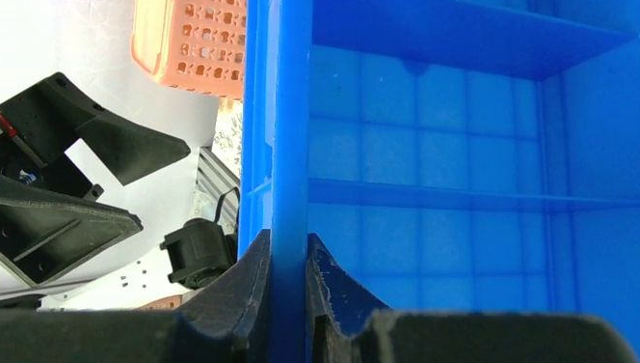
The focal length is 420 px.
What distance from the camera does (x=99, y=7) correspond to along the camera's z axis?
619mm

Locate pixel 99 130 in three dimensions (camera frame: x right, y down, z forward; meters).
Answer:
(-0.173, -0.040, 0.315)

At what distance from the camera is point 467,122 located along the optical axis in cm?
24.4

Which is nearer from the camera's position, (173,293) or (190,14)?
(190,14)

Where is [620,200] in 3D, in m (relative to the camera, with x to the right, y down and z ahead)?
(0.150, 0.010, 0.218)

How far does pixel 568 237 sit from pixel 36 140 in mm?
356

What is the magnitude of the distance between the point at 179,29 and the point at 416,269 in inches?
15.48

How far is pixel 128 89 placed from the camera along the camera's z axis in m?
0.697

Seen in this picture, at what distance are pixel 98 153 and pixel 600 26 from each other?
0.354m

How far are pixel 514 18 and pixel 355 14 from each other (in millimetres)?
78

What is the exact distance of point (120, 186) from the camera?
0.767 m

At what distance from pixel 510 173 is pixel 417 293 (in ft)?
0.302

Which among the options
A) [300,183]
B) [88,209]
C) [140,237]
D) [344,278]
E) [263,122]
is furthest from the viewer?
[140,237]

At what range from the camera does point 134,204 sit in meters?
0.801

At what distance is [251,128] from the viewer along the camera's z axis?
19.1 centimetres

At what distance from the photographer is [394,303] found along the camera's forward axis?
21.4 centimetres

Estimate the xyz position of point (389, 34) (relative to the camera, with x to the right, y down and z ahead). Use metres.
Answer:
(0.036, -0.076, 0.220)

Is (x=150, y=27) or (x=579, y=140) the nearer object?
(x=579, y=140)

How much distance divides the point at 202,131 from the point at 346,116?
64.2 cm

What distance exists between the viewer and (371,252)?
0.703 feet

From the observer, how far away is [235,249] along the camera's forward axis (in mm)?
586

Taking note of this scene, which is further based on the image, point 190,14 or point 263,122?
point 190,14

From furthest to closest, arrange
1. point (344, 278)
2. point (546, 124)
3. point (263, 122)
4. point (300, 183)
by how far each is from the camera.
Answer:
point (546, 124), point (263, 122), point (300, 183), point (344, 278)
